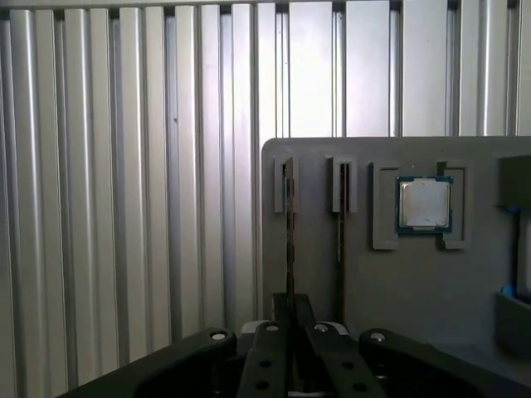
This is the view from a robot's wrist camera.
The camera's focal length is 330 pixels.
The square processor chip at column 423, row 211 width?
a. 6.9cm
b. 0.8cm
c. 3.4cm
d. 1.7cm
c
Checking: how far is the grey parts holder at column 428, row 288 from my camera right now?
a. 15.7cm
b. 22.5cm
b
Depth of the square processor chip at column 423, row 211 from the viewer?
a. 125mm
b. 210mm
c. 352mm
b
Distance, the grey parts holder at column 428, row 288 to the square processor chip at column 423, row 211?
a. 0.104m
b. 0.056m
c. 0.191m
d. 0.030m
b
